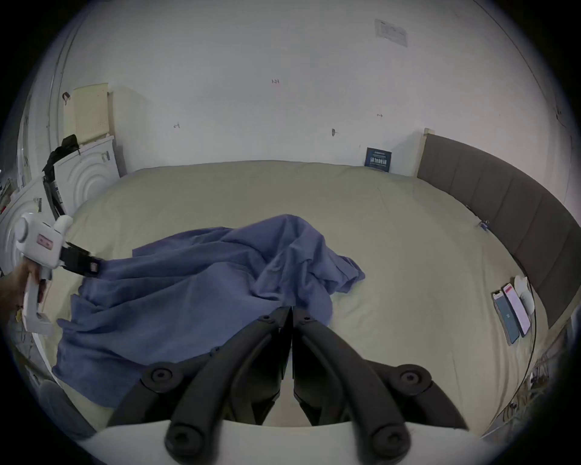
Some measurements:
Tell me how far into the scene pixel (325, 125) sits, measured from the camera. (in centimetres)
82.7 cm
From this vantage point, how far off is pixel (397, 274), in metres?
0.255 m
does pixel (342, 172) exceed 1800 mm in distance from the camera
no
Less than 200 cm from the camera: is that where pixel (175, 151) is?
yes
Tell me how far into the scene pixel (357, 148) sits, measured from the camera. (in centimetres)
88.9 cm
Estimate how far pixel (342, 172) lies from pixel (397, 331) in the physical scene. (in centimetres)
69.7 cm
